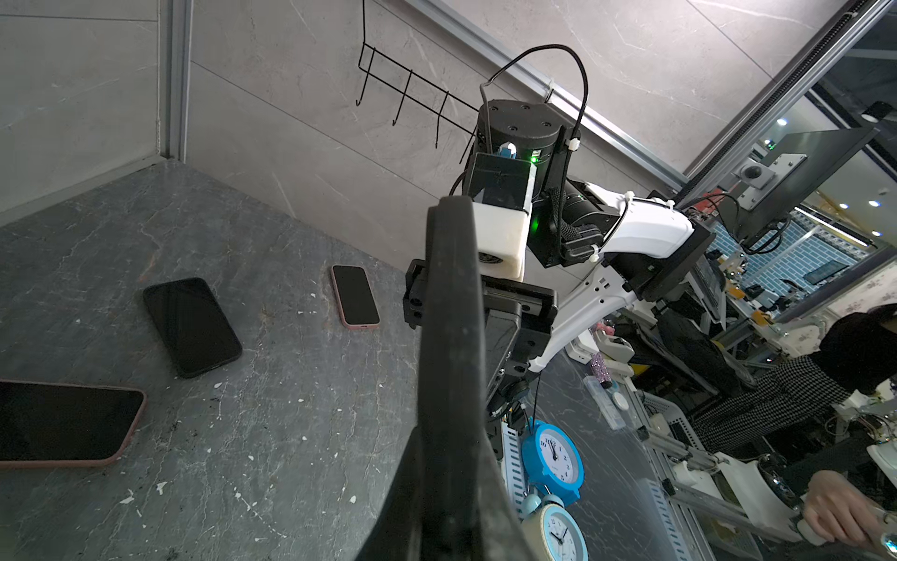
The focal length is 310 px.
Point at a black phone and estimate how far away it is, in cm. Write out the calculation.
Location: (356, 305)
Edge pixels: (337, 301), (371, 291)
Apparent span = sqrt((371 - 337)^2 + (301 - 291)^2) = 35 px
Physical span ≈ 7.2 cm
Distance from the camera = focal length * physical span / apparent span = 310 * 7.2 / 35 = 63.8 cm
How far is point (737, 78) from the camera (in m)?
0.575
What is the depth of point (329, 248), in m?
0.706
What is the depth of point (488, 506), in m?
0.063
